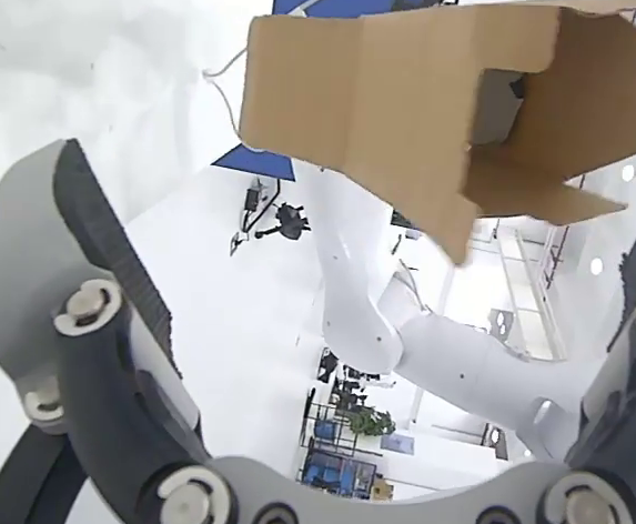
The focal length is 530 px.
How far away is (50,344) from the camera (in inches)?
3.58

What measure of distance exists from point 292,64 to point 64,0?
0.492 ft

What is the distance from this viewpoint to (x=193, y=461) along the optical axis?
0.250 feet

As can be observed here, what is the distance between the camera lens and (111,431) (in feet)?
0.256

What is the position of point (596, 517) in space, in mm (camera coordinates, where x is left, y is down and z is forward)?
(-31, 28, 60)

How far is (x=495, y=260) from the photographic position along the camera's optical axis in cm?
769.6

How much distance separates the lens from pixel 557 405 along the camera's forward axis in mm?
573

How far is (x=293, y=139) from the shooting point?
309 millimetres

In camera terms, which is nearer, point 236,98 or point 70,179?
point 70,179

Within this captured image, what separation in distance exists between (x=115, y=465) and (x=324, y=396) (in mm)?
7147

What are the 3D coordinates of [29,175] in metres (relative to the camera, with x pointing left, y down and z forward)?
(0.054, -0.016, 0.104)

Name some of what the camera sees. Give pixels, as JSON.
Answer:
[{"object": "carton", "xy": [424, 103]}]

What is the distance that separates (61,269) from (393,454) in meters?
7.783

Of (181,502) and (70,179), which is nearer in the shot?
(181,502)

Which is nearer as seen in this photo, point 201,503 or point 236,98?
point 201,503

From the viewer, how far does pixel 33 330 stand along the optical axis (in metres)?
0.091

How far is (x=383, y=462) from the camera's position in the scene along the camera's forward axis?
24.129 feet

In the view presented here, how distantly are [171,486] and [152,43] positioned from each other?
42.7cm
